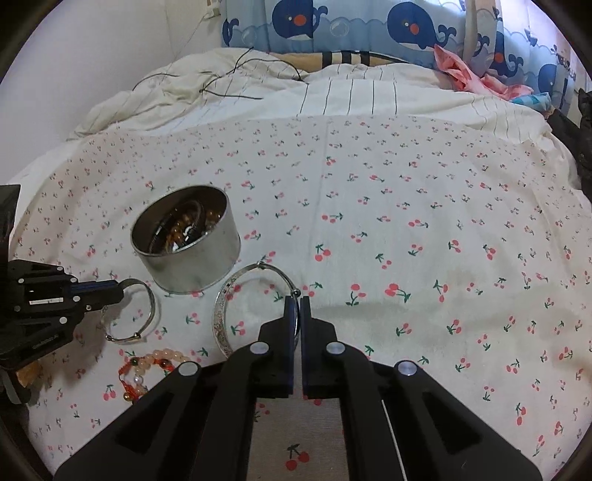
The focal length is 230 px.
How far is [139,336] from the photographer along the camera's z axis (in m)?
0.146

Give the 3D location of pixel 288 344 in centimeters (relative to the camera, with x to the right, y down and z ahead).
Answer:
(-0.3, 3.8, 8.4)

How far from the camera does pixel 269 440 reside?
0.322ft

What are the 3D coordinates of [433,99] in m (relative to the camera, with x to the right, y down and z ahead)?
(0.339, -0.372, 0.401)

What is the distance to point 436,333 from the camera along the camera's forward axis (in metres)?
0.129

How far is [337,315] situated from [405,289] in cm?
5.2

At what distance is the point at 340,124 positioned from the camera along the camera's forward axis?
337mm

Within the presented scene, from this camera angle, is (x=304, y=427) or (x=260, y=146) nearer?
(x=304, y=427)

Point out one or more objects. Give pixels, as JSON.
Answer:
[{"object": "wide bangle", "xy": [221, 315]}]

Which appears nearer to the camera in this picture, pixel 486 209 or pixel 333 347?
pixel 333 347

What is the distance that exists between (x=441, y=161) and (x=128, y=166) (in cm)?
56.6

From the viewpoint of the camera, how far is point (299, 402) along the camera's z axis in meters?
0.115

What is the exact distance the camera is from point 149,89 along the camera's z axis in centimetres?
50.9

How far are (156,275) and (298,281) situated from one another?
0.397 ft

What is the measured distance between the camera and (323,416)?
106 mm

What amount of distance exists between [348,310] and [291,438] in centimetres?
9.1

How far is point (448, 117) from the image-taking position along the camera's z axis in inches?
14.65

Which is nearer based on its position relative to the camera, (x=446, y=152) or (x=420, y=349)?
(x=420, y=349)
